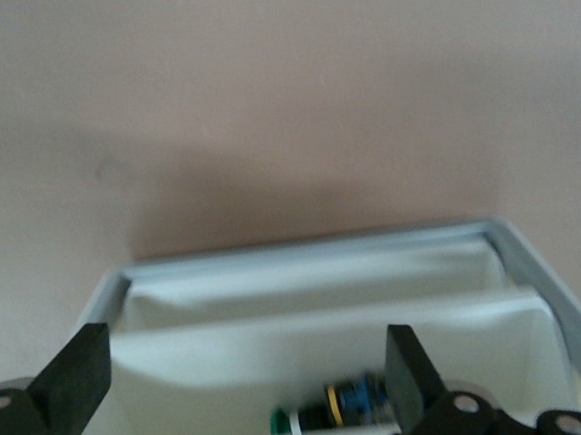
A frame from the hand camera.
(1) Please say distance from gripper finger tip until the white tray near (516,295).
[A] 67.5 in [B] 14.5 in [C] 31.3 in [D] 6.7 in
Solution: [D]
